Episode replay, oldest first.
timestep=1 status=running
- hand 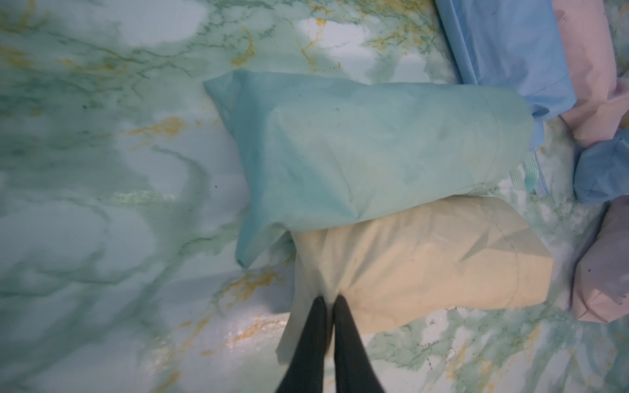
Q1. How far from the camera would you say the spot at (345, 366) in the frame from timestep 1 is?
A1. 6.3 cm

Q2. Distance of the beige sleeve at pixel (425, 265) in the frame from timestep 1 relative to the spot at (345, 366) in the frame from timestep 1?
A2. 6.5 cm

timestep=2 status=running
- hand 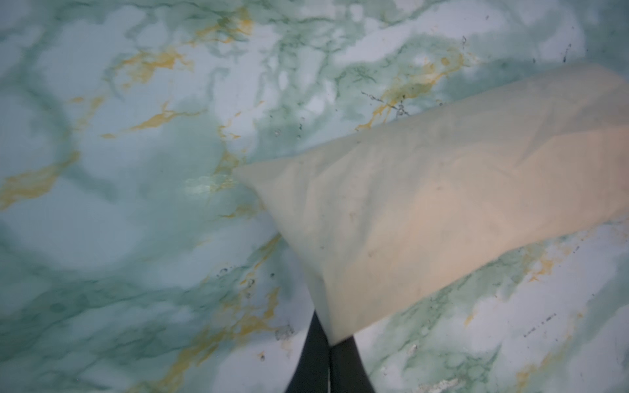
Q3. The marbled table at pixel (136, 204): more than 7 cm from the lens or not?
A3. yes

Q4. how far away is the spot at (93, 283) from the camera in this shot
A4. 9.7 cm

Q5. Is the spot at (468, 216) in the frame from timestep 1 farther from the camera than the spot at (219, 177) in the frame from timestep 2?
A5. yes

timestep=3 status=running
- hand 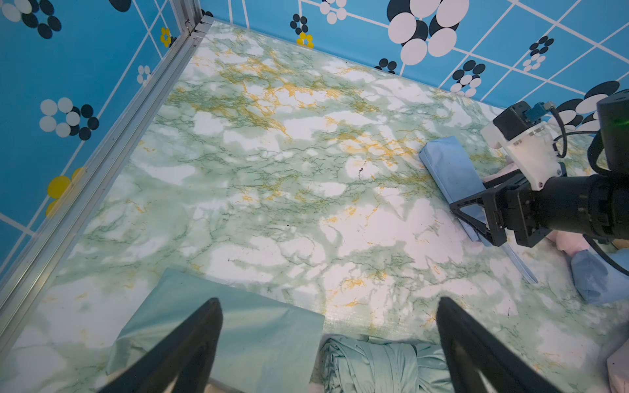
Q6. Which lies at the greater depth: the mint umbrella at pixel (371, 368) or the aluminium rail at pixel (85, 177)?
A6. the aluminium rail

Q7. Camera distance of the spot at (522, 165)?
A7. 25.4 cm

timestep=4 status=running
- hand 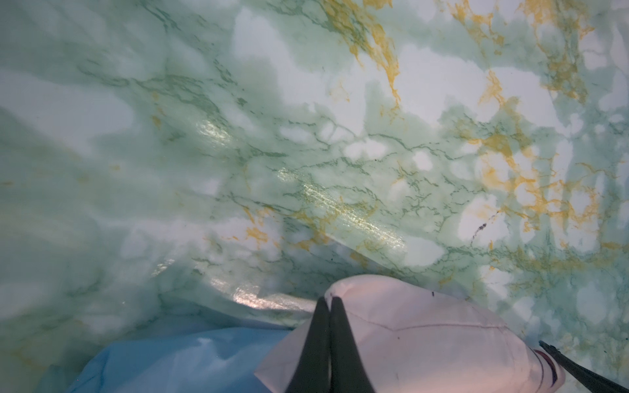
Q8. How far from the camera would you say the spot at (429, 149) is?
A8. 15.7 cm

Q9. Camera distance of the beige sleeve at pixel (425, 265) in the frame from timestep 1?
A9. 11.0 cm

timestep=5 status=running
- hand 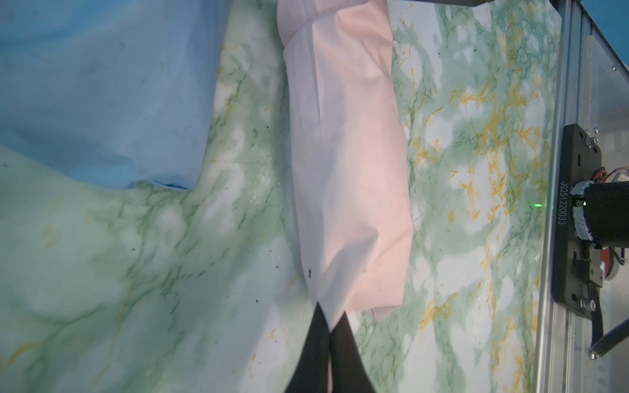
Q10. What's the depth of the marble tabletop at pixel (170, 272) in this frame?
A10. 10.0 cm

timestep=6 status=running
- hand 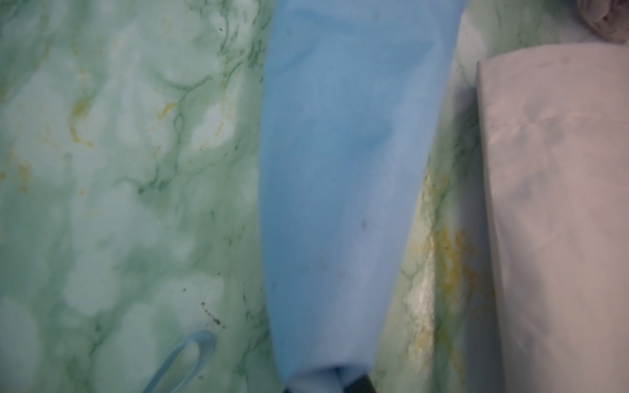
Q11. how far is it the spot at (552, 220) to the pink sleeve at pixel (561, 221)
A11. 0.2 cm

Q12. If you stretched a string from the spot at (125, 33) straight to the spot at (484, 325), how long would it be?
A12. 20.7 cm

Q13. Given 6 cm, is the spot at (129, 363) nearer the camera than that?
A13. no

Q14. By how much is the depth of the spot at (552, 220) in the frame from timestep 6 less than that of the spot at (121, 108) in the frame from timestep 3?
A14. 29.3 cm

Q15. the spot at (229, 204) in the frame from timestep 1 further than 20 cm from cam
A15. no

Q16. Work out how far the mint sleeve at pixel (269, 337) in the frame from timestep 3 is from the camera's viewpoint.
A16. 20.9 cm

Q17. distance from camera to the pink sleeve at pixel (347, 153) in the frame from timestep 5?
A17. 9.1 cm

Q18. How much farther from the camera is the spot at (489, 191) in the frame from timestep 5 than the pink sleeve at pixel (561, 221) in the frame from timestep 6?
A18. 13.0 cm

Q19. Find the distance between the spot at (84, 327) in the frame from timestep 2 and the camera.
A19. 9.7 cm

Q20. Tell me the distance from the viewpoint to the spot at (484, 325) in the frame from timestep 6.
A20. 9.4 cm

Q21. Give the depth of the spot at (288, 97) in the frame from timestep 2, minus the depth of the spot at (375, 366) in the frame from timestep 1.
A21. -4.2 cm

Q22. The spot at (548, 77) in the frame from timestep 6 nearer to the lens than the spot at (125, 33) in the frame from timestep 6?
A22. yes

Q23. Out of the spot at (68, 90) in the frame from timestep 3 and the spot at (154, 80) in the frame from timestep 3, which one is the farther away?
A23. the spot at (154, 80) in the frame from timestep 3

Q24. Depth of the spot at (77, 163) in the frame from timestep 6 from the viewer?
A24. 10.3 cm

